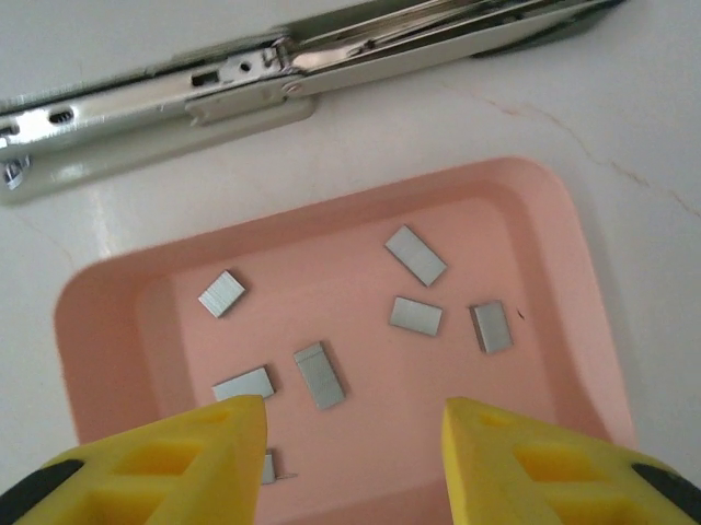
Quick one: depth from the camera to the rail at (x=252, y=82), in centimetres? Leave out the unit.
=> 15.8
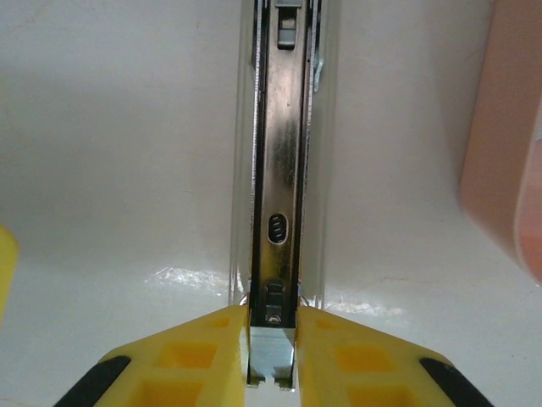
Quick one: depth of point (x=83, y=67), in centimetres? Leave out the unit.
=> 12.4
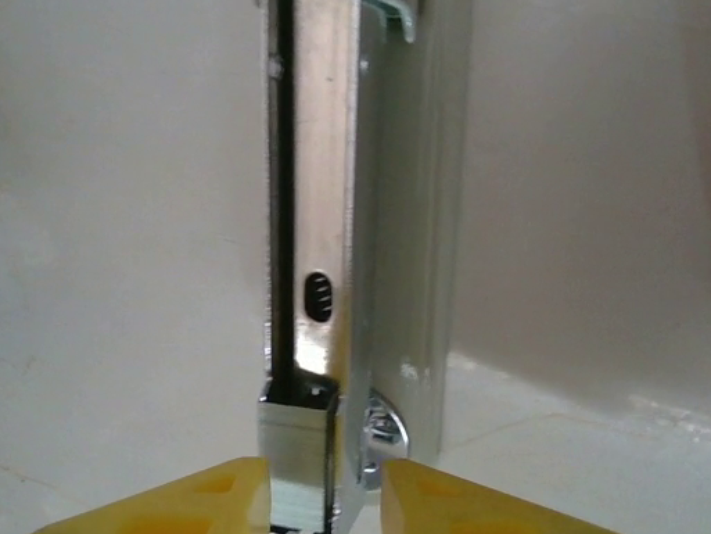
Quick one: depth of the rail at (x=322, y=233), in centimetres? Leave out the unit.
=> 9.0
